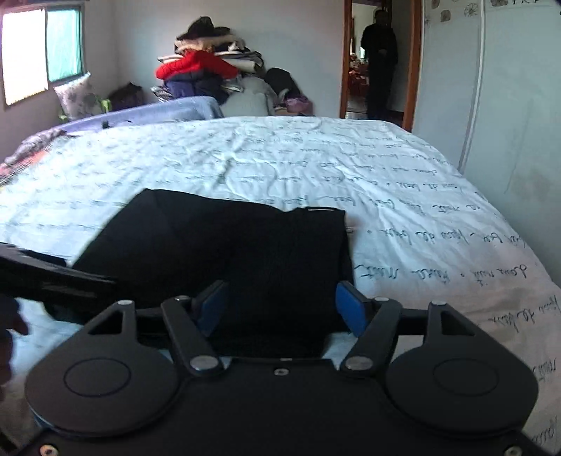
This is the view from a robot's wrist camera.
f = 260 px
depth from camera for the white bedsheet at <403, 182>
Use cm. In this image, the depth of the white bedsheet at <403, 182> is roughly 37.2 cm.
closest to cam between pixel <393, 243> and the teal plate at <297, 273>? I can't find the teal plate in this picture.
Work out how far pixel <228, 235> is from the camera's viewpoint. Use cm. Relative to the camera, pixel <228, 235> sits at a depth of 24.5 cm.
